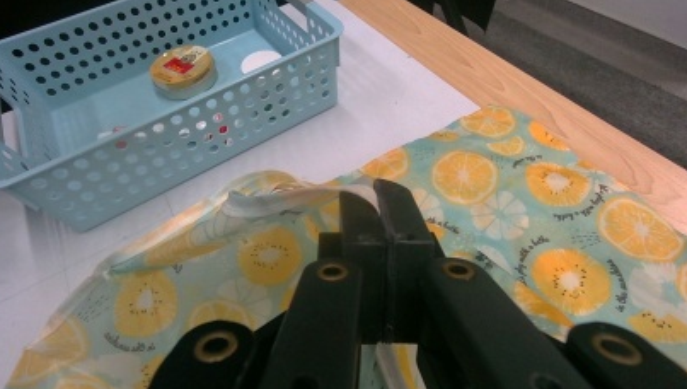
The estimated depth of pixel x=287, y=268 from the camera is 0.27 meters.
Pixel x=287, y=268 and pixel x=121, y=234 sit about 0.15 meters from each other.
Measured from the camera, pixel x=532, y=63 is 1.40 meters away.
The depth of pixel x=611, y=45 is 1.41 meters.
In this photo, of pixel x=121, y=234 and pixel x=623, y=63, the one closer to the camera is pixel x=121, y=234.
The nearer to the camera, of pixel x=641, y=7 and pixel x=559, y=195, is pixel x=559, y=195.
